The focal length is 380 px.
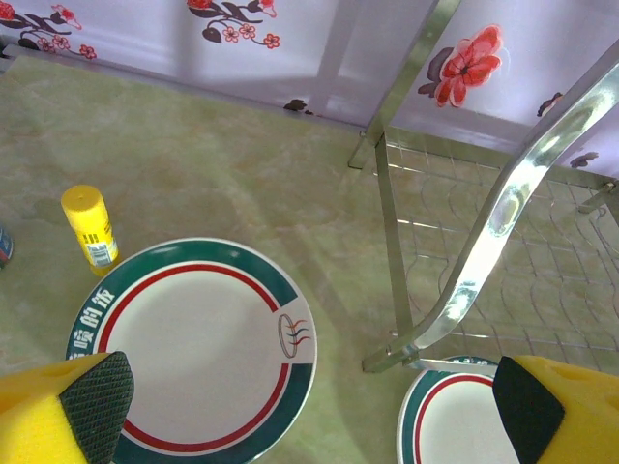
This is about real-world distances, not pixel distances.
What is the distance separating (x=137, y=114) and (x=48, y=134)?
97 millimetres

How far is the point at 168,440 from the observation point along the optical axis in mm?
285

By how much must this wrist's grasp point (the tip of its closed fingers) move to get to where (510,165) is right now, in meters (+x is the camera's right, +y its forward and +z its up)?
(0.110, 0.114, 0.066)

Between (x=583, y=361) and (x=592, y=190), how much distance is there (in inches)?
10.74

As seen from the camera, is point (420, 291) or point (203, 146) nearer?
point (420, 291)

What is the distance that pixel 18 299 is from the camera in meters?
0.32

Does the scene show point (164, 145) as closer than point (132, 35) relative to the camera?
Yes

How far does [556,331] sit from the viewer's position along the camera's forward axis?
0.45m

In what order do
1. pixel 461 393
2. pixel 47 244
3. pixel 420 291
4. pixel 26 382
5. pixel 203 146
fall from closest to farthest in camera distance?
pixel 26 382 < pixel 47 244 < pixel 461 393 < pixel 420 291 < pixel 203 146

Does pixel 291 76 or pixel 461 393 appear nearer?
pixel 461 393

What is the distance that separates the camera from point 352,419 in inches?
13.31

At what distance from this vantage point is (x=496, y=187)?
0.22 metres

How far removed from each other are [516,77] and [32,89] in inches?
24.05

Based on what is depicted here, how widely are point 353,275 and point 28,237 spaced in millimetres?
319

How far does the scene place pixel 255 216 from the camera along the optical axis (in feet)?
1.40

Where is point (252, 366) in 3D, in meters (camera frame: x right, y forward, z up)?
(-0.050, 0.334, -0.119)

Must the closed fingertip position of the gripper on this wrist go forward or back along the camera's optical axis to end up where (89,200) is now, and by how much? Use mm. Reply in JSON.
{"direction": "forward", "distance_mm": 176}

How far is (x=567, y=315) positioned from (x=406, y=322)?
0.896ft

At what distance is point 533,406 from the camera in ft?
0.27

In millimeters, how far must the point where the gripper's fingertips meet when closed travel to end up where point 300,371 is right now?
252

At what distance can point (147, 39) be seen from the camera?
47.7cm

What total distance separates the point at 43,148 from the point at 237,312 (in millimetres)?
275

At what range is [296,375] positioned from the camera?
32.8cm

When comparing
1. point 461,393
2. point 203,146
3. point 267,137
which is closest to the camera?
point 461,393

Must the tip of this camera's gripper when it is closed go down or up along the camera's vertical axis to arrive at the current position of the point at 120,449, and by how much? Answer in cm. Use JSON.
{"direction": "down", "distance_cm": 12.5}

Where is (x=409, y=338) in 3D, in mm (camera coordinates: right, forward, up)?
(77, 293, -83)

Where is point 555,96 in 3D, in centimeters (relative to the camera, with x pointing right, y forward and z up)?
(35.0, 53.5, 19.3)
